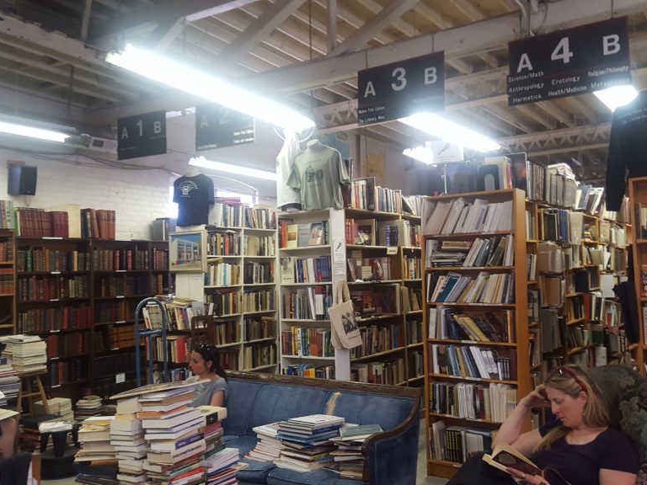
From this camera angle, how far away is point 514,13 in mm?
5708

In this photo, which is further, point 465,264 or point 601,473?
point 465,264

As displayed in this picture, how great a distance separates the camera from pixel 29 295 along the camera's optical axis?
7.97m

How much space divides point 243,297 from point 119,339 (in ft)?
6.72

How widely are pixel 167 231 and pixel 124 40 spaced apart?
4693 millimetres

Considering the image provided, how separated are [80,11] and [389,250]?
4420mm

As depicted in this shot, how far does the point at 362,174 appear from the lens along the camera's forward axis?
12.6 m

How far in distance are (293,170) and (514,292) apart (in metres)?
2.97

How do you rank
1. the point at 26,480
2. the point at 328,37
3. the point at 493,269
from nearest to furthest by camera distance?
the point at 26,480 < the point at 493,269 < the point at 328,37

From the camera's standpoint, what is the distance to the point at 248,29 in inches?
245

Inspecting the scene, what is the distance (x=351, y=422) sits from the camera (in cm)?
427

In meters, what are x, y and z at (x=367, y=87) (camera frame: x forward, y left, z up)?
(6.34, -0.46, 1.61)

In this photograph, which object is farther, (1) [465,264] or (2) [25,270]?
(2) [25,270]

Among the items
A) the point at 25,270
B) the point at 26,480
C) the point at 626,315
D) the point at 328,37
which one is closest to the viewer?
the point at 26,480

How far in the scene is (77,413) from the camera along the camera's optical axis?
7.25 metres

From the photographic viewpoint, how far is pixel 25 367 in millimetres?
6351

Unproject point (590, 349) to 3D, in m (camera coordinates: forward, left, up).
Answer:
(7.45, -3.23, -1.30)

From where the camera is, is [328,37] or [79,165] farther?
[79,165]

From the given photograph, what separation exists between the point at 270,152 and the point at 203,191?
15.3 feet

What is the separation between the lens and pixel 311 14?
7.07 metres

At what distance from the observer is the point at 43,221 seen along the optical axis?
818cm

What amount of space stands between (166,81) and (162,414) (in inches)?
136

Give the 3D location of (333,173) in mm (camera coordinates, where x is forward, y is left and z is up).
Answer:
(6645, -105, 753)
